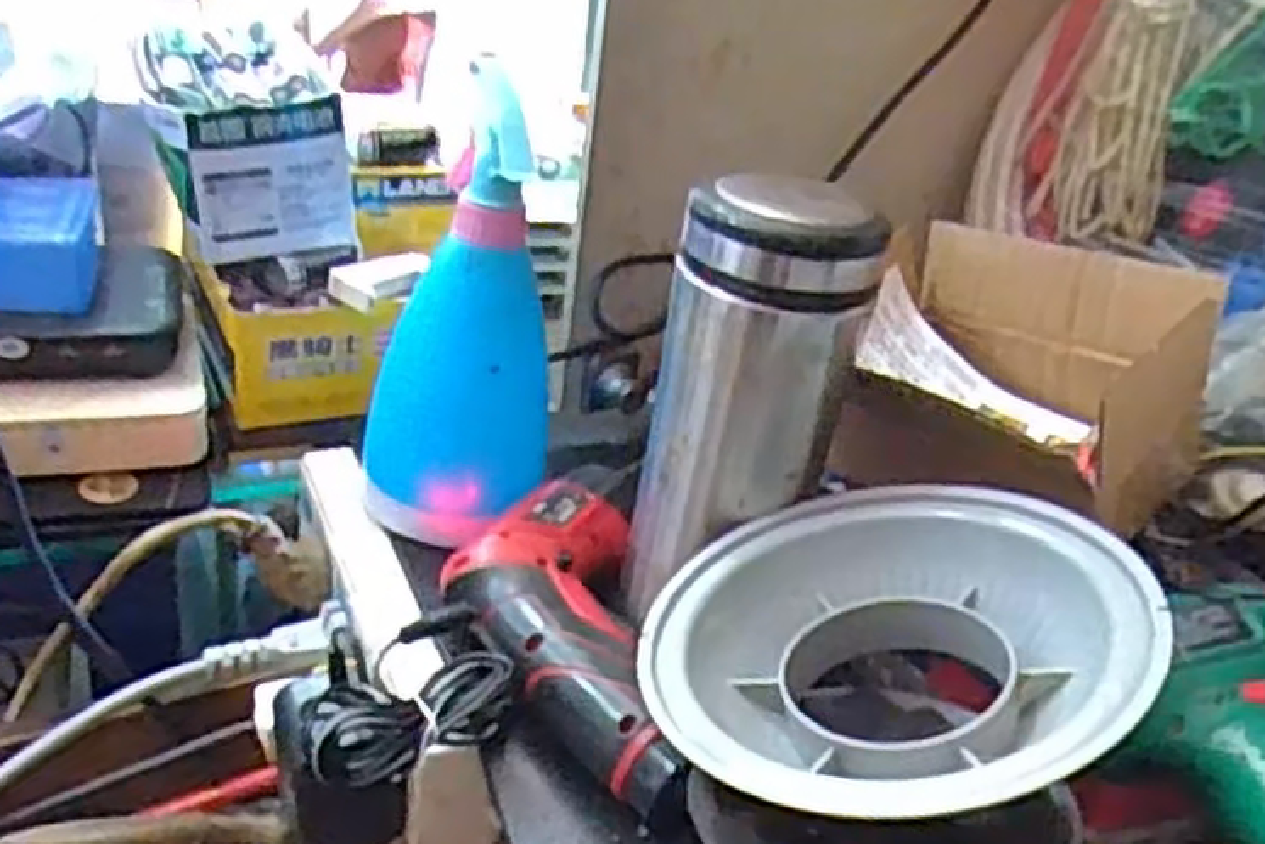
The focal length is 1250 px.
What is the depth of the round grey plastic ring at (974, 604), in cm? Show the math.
Opposite edges: (637, 644), (1175, 644)
Actual span ~ 17.2 cm
Apparent span = 1175 - 637 = 538 px
Depth = focal length * actual span / apparent span = 1250 * 17.2 / 538 = 40.0 cm
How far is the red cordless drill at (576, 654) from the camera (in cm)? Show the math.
Opposite edges: (464, 546), (684, 824)
Actual span ~ 13.7 cm
Apparent span = sqrt((684 - 464)**2 + (824 - 546)**2) = 355 px
Depth = focal length * actual span / apparent span = 1250 * 13.7 / 355 = 48.2 cm
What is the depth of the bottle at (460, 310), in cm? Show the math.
Opposite edges: (473, 61), (473, 535)
Actual span ~ 20.3 cm
Apparent span = 535 - 61 = 474 px
Depth = focal length * actual span / apparent span = 1250 * 20.3 / 474 = 53.5 cm
